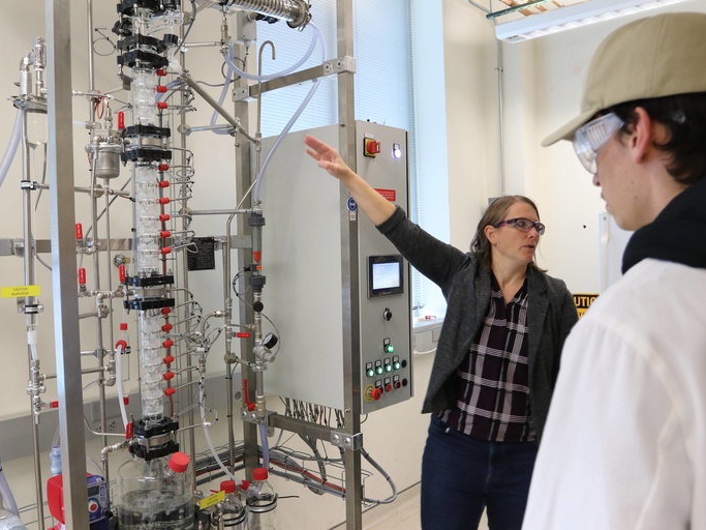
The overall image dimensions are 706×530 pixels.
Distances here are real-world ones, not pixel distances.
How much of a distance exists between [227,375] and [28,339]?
0.80 metres

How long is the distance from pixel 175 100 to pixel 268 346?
43.3 inches

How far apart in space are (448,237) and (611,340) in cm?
364

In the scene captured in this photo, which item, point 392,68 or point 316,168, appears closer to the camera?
point 316,168

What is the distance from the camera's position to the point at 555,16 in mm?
3547

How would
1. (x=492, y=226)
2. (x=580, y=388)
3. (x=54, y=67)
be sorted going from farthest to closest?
(x=492, y=226) > (x=54, y=67) > (x=580, y=388)

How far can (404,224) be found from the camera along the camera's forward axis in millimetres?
1984

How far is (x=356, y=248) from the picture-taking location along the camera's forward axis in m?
2.14

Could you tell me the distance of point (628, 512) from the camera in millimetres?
567

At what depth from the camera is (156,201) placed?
1.79 meters

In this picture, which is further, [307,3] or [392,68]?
[392,68]

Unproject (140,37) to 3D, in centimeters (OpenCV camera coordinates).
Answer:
(-61, -65, 168)

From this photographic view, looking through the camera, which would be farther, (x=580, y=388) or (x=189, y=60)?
(x=189, y=60)

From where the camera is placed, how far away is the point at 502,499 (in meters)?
1.82

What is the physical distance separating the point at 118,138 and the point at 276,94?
1618 mm

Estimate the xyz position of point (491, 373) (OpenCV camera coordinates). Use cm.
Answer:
(44, 35, 185)

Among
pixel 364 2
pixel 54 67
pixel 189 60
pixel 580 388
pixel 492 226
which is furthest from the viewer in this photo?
pixel 364 2

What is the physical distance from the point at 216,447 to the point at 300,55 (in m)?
2.24

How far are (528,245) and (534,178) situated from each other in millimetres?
3032

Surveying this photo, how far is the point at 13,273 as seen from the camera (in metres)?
2.02

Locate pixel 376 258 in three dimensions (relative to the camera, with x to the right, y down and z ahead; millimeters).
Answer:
(94, -26, 2285)

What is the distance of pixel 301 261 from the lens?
2.31 meters

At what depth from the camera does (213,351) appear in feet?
8.55
